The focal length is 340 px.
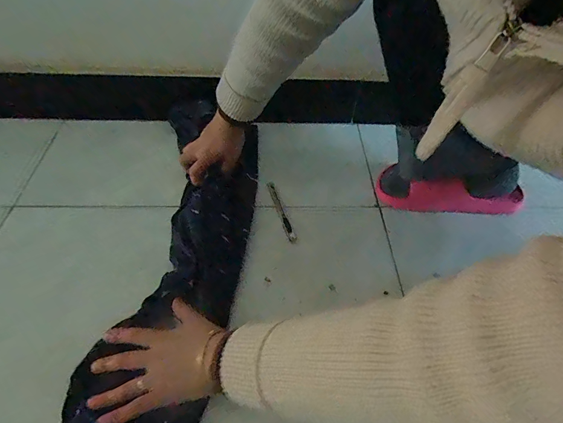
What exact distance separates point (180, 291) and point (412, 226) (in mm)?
386

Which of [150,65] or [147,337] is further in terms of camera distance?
[150,65]

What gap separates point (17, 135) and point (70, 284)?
1.354 ft

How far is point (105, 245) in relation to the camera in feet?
1.646

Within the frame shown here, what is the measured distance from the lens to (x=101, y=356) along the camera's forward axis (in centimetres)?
39.0

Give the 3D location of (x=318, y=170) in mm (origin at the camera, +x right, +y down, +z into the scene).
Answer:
(68, -75, 623)

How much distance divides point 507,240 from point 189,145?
55.6 centimetres

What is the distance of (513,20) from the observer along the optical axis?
16.5 cm

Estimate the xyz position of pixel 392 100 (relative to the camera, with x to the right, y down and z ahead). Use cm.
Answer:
(22.2, -22.0, 67.5)

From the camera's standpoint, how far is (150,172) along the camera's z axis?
1.986ft

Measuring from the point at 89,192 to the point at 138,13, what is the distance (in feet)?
1.051

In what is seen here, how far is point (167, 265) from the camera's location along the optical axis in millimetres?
482

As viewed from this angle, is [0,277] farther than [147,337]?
Yes

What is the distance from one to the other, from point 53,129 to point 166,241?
37.5 centimetres

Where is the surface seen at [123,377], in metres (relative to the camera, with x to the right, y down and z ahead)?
(-0.172, 0.181, 0.370)

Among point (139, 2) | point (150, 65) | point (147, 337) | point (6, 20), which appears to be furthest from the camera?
point (150, 65)

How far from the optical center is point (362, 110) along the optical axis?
0.691 metres

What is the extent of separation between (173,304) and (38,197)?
1.049 ft

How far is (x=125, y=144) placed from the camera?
63.3 cm

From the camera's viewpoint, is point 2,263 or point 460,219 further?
point 460,219

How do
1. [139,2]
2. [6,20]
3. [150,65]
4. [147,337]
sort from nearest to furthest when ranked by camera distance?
[139,2] < [147,337] < [6,20] < [150,65]

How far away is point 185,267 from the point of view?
45.0 centimetres

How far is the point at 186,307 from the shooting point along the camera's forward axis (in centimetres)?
41.6
